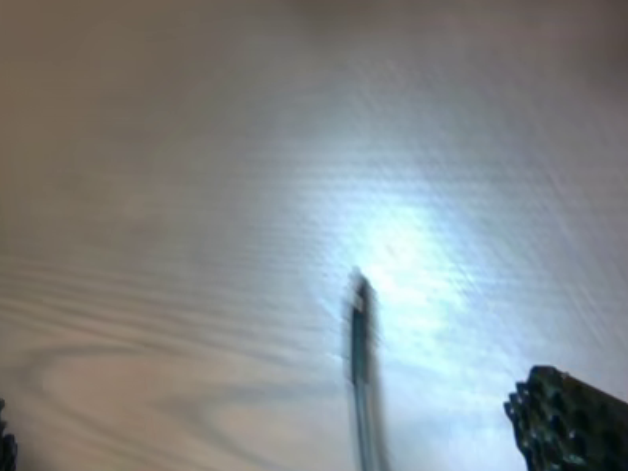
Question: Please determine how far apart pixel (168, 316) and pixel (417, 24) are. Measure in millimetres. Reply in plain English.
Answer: The segment joining pixel (168, 316) and pixel (417, 24) has a length of 157 millimetres.

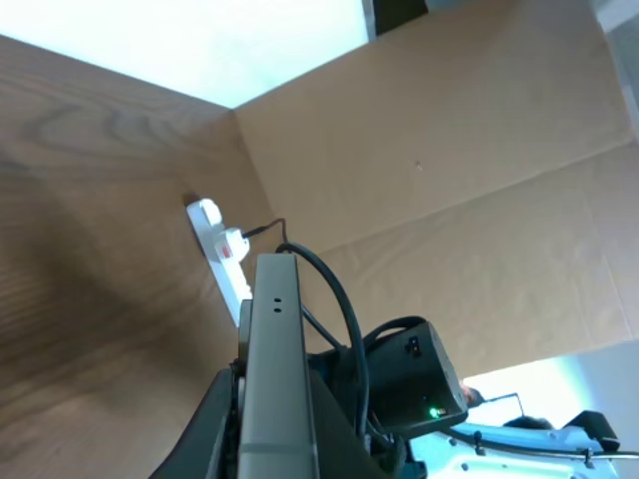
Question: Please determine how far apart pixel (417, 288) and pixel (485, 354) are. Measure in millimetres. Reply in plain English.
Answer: The segment joining pixel (417, 288) and pixel (485, 354) has a length of 219 millimetres.

